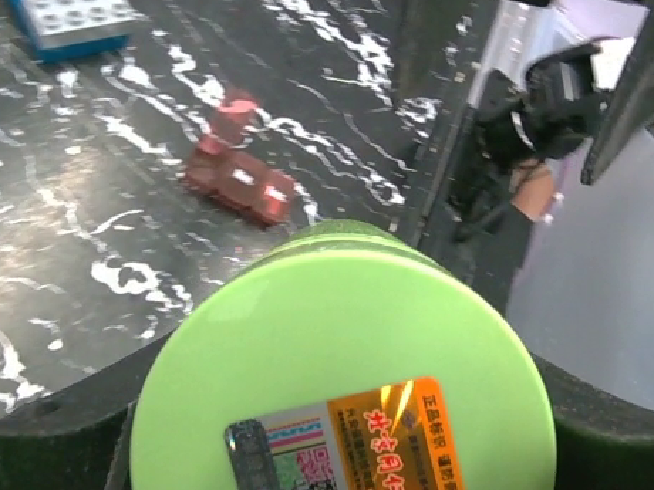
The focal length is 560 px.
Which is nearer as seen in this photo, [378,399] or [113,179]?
[378,399]

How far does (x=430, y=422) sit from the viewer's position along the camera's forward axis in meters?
0.063

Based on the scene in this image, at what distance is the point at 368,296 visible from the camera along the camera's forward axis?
6.2cm

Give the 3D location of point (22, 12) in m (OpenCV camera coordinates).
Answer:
(-0.211, -0.161, 0.388)

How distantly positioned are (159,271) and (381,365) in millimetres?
369

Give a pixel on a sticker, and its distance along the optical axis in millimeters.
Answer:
(344, 448), 63 millimeters

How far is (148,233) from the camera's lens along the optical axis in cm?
41.1

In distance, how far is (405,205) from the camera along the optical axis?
0.535m

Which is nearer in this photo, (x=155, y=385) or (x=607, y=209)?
(x=155, y=385)

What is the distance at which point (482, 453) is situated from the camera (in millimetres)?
63

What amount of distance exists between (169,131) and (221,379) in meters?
0.405

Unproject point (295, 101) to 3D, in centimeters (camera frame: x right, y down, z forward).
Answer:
(-2.8, -12.9, 50.1)

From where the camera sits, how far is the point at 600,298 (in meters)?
0.646

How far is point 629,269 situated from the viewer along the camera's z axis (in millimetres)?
688

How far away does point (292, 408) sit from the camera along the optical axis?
0.063 m

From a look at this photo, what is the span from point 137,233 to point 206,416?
0.366m

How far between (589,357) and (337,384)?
24.85 inches

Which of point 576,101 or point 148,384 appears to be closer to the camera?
point 148,384
